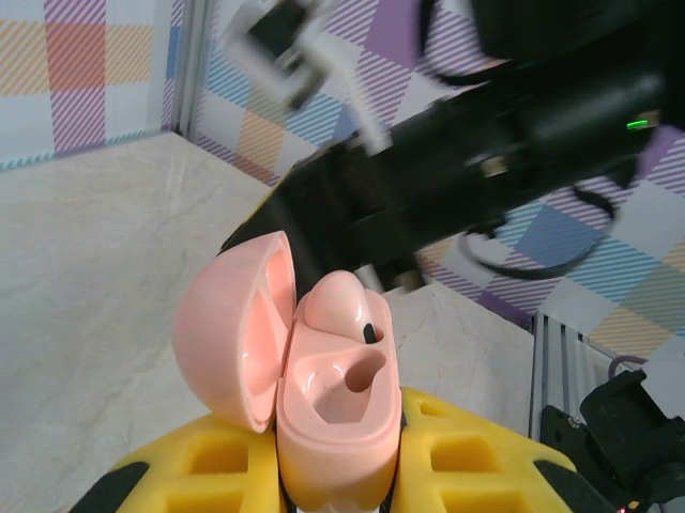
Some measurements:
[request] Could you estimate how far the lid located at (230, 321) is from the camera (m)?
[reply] 0.059 m
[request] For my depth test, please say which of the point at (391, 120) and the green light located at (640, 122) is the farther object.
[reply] The point at (391, 120)
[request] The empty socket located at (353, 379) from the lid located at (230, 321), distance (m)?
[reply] 0.028 m
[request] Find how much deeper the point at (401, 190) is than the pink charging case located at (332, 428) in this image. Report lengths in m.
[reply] 0.104 m
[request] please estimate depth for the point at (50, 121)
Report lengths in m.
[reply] 0.585 m
